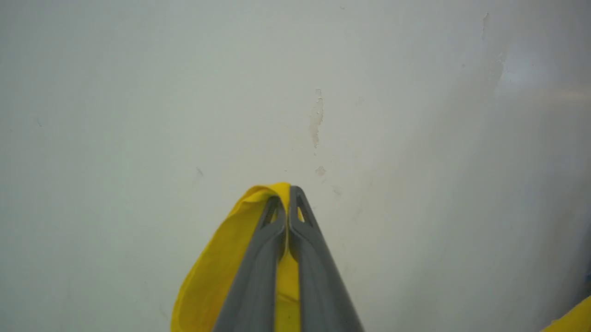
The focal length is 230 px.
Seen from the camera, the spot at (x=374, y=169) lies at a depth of 372 mm.
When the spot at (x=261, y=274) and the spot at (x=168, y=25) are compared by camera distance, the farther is the spot at (x=168, y=25).
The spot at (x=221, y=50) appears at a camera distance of 302 mm.
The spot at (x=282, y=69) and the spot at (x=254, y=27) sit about 66 mm from each other.
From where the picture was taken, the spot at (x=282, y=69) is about 320 mm away.
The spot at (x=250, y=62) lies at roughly 310 mm from the camera.
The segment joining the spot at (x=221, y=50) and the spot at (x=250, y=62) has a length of 41 mm.
